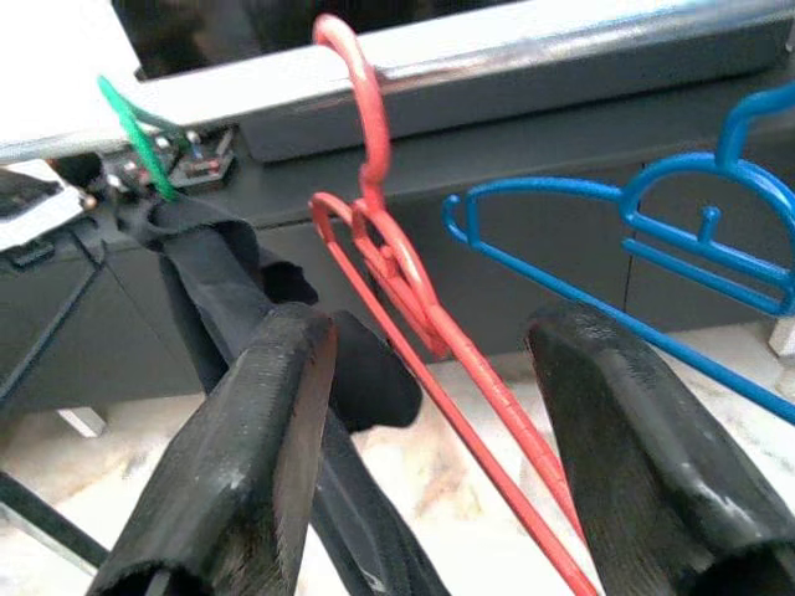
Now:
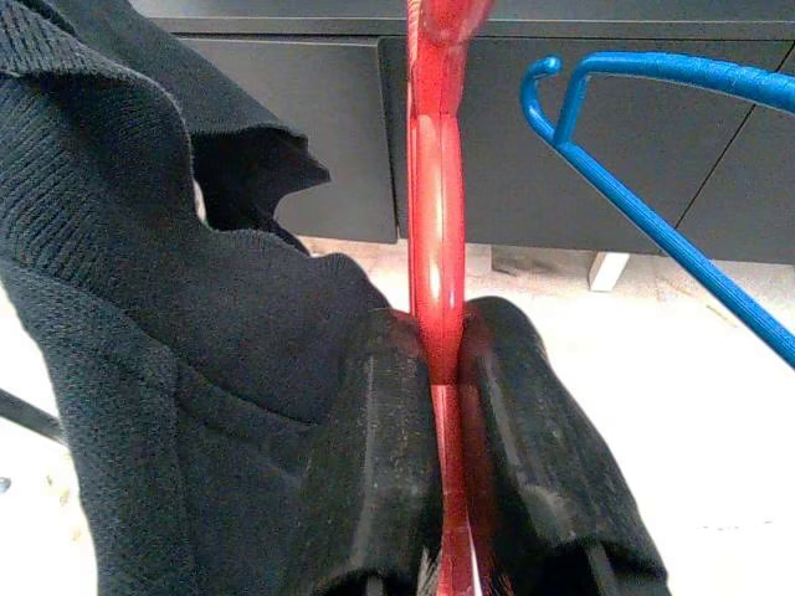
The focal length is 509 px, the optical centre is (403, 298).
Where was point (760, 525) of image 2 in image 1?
out of view
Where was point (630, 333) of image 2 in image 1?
hidden
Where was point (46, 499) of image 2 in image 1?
out of view
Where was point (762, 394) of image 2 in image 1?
[761, 448]
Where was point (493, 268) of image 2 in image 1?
hidden
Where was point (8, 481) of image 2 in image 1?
out of view
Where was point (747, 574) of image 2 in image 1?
out of view
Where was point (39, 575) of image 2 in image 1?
out of view
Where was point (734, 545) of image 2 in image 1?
out of view
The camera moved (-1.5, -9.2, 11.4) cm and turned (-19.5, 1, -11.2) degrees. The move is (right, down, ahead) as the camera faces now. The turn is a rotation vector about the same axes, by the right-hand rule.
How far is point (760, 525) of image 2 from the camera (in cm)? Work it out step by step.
Match in image 1: out of view, so can't triangulate
Estimated depth ~ 74.2 cm
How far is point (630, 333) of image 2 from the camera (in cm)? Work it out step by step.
Match in image 1: hidden, so can't triangulate
Estimated depth ~ 89.1 cm
